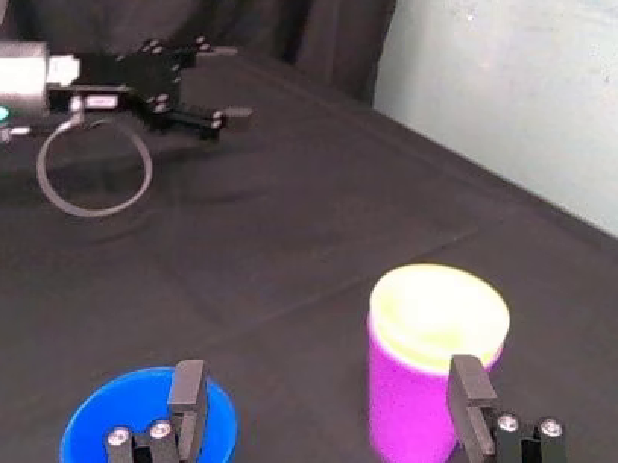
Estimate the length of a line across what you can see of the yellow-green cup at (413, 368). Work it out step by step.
Real size ≈ 10.6 cm
Opposite edges: (375, 452), (460, 270)
Size in the image = √((460 - 375)² + (452 - 270)²) = 201 px
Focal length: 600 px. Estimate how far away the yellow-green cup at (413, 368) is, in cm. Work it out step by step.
Depth = focal length · real size / size in the image = 600 · 10.6 / 201 = 31.6 cm
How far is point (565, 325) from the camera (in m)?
0.41
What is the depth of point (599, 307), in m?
0.43
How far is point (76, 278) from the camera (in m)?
0.43
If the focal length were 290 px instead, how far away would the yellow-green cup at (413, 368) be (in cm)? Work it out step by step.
Depth = focal length · real size / size in the image = 290 · 10.6 / 201 = 15.3 cm
